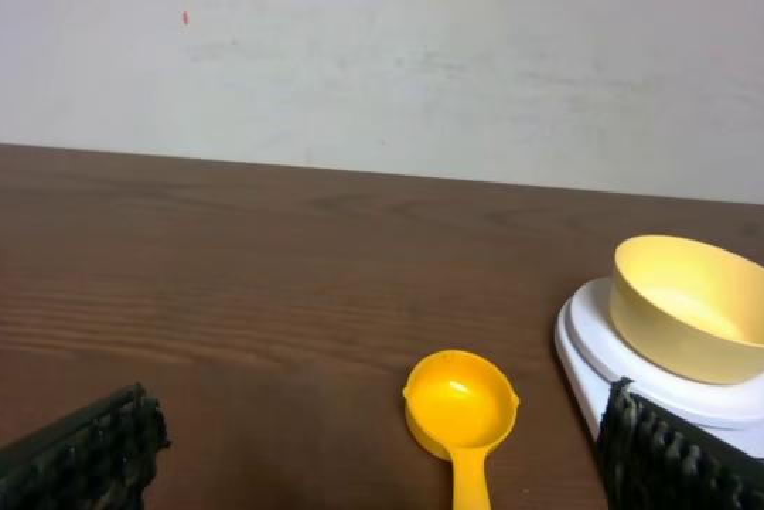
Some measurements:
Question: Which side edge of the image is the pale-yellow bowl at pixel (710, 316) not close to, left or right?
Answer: Left

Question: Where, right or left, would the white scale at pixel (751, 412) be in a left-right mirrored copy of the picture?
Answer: Left

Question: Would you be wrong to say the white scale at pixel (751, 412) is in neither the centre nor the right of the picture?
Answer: Yes

